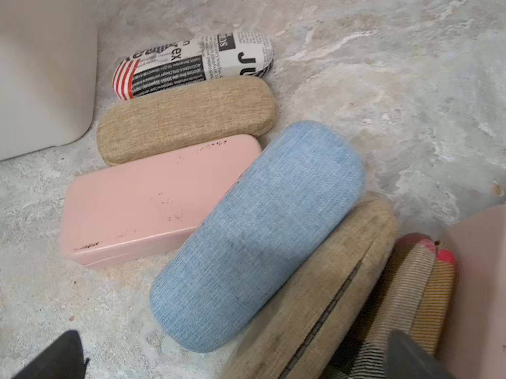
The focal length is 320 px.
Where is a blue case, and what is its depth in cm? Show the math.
Location: (298, 190)
Endpoints: (170, 335), (343, 139)
Apparent size = sqrt((343 - 170)^2 + (335 - 139)^2) = 261 px
Physical size ≈ 15.7 cm
Depth = focal length * physical size / apparent size = 320 * 15.7 / 261 = 19.2 cm
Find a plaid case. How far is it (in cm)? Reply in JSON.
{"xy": [408, 300], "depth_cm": 15.7}
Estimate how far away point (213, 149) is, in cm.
25.5
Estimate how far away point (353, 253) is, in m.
0.173
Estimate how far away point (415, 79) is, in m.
0.291
